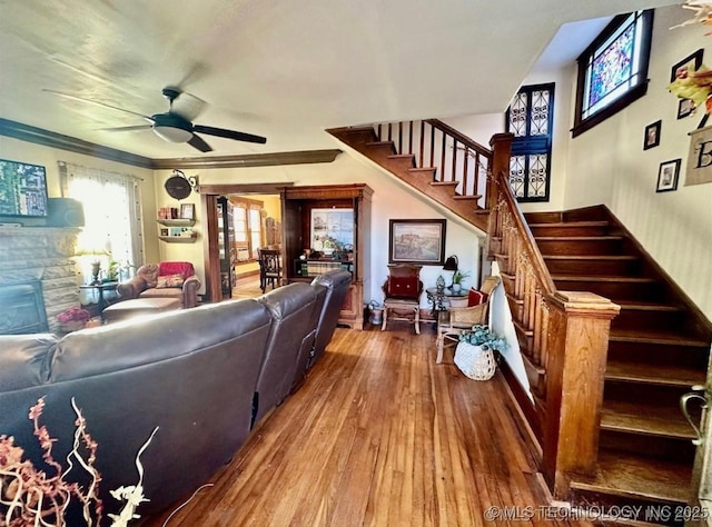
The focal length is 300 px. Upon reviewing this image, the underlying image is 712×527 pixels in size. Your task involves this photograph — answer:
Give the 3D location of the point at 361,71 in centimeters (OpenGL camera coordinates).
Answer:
(4, 150, -236)

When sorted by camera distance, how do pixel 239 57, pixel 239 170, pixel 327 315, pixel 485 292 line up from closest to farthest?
1. pixel 239 57
2. pixel 327 315
3. pixel 485 292
4. pixel 239 170

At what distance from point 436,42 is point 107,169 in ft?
17.1

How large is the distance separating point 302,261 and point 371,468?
3350 millimetres

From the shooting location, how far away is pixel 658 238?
242 cm

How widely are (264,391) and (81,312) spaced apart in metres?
2.66

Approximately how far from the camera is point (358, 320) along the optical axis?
4.41m

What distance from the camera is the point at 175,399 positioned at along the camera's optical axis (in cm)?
121

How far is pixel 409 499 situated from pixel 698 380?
6.07ft

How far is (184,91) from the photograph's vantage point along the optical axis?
2.69 m

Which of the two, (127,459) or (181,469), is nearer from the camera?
(127,459)

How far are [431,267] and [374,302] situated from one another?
107 centimetres

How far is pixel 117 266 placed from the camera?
470 cm

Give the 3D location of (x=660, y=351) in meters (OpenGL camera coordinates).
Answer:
(2.03, -0.59, -2.01)

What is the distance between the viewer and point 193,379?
1.24 m

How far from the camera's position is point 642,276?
100 inches

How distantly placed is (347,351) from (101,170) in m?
4.63

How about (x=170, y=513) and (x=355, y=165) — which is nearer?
(x=170, y=513)

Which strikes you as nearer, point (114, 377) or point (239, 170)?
point (114, 377)

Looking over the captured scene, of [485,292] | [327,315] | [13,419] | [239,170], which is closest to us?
[13,419]

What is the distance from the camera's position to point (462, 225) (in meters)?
4.36

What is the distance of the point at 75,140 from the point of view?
4203 millimetres

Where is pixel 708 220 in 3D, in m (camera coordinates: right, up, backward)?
(2.26, 0.27, -1.93)
